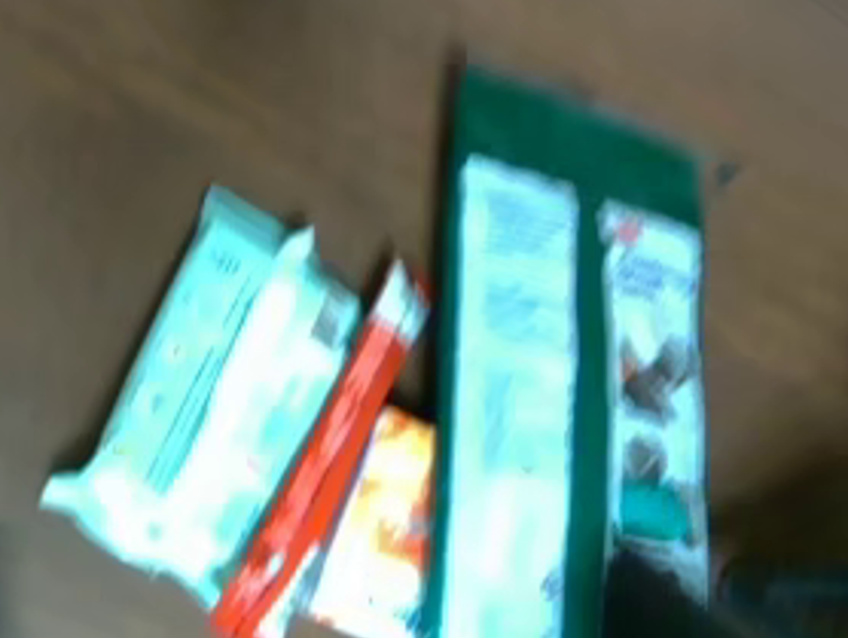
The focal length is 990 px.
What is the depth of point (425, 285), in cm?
39.4
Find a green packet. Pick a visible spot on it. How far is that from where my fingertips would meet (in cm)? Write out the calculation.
Where the fingertips would meet: pixel (269, 575), depth ≈ 9.5 cm
Green packet: pixel (242, 358), depth ≈ 34.6 cm
Ahead = object depth - fingertip depth = 34.6 - 9.5 = 25.1 cm
Right of the fingertips ≈ -1.2 cm
Down from the fingertips ≈ 1.3 cm
Distance = √(ahead² + right² + down²) = √(25.1² + (-1.2)² + 1.3²) = 25.2 cm
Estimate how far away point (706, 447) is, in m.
0.43
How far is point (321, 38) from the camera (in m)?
0.40
